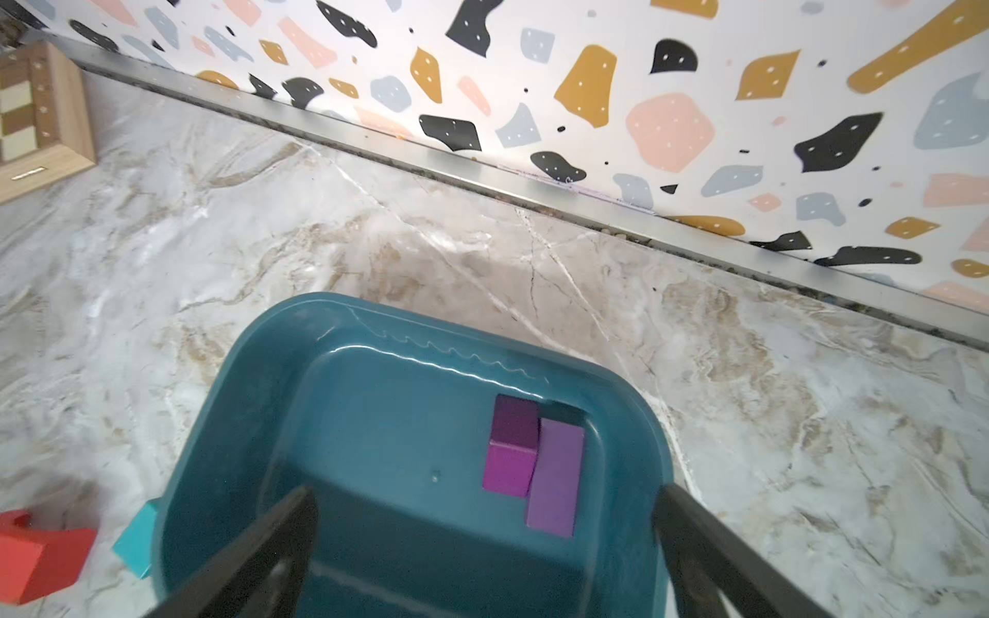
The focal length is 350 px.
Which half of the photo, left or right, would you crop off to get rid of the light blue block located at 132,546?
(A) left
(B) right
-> (A) left
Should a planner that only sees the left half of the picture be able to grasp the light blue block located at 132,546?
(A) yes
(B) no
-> (A) yes
